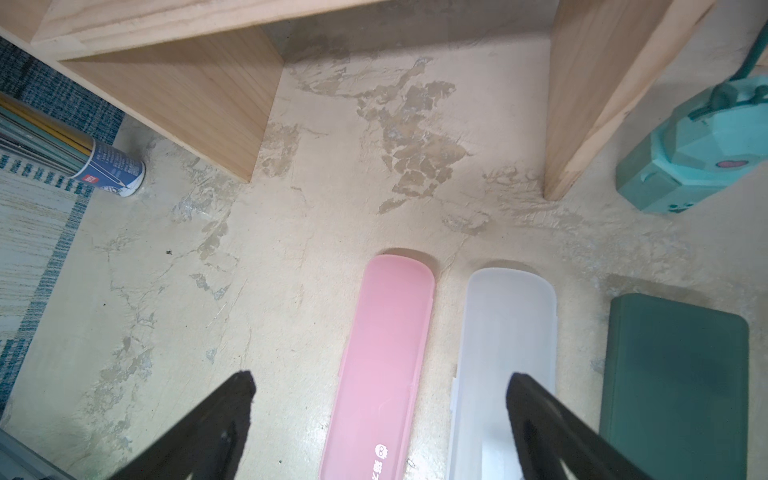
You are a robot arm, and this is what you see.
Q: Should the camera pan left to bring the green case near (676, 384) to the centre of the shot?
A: no
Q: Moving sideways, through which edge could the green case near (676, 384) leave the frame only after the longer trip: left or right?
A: left
